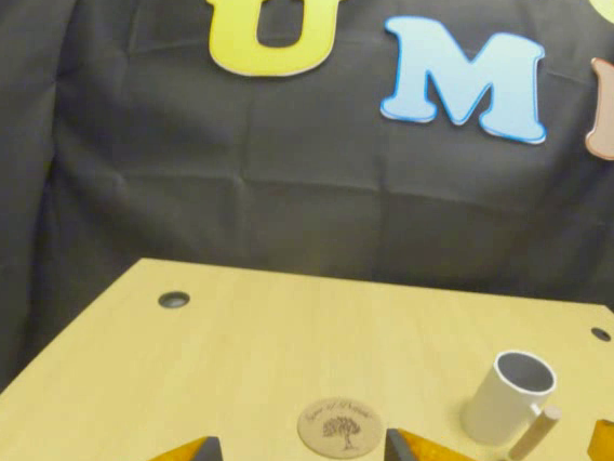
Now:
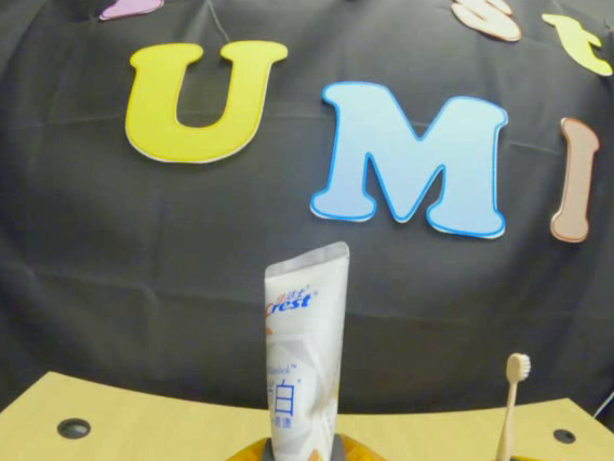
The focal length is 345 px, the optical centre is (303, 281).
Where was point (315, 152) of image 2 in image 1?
[381, 69]
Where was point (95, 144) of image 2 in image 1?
[180, 65]
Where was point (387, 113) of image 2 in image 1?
[442, 40]
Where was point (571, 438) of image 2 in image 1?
[607, 337]
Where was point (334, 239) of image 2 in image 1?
[402, 135]
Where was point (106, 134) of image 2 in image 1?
[190, 57]
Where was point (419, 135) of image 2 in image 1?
[470, 59]
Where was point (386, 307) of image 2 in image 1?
[448, 191]
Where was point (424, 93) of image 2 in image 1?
[472, 28]
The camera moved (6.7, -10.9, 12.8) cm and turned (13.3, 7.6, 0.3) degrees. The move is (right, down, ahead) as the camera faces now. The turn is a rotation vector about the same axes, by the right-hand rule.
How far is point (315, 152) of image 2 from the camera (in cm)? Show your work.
Match in image 1: (381, 69)
Lens distortion: too large to triangulate
Estimated depth: about 69.5 cm
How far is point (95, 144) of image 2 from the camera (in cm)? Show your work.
Match in image 1: (180, 65)
Lens distortion: too large to triangulate
Estimated depth: about 65.3 cm
